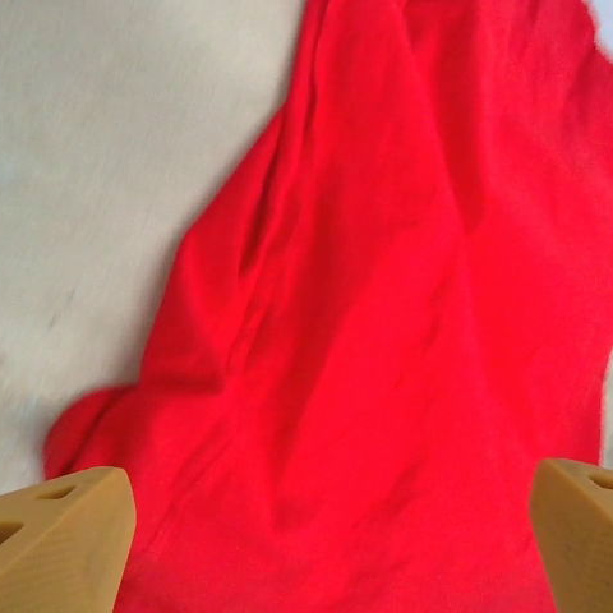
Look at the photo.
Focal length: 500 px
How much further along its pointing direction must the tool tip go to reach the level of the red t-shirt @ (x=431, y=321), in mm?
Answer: approx. 177 millimetres
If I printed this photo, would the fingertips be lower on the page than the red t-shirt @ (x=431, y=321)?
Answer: yes
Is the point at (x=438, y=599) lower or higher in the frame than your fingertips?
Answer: lower
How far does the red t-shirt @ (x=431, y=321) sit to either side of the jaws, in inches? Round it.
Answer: right by 2 inches
